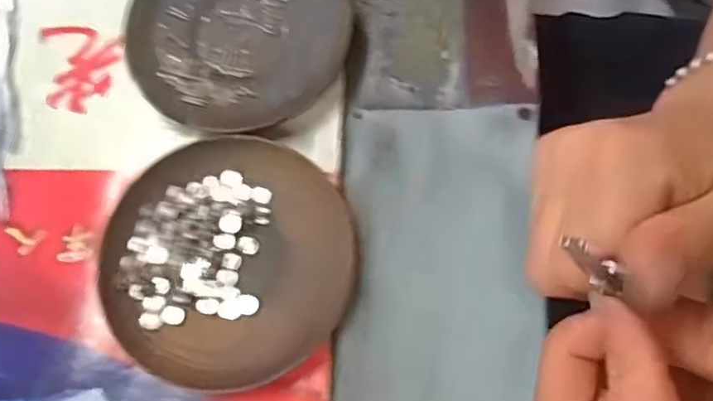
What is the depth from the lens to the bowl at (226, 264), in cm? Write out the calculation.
Edges: (98, 264), (357, 264)
Physical span across the line of sight ≈ 12.3 cm
Apparent span = 357 − 98 = 259 px
Focal length ≈ 650 px
Distance = focal length × physical span ÷ apparent span = 650 × 12.3 ÷ 259 = 30.9 cm
